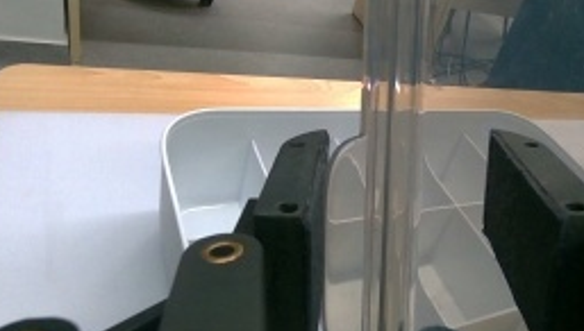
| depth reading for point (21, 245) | 0.301 meters |
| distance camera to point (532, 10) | 0.152 meters |
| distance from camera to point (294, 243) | 0.075 meters |
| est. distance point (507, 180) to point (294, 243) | 0.043 meters |
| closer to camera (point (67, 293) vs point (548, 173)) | point (548, 173) |
